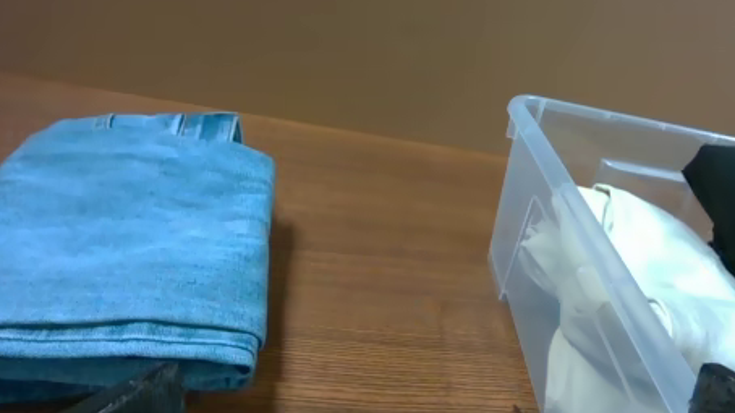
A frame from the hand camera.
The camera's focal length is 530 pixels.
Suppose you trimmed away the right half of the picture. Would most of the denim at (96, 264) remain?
yes
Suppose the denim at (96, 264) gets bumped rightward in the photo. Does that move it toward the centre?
yes
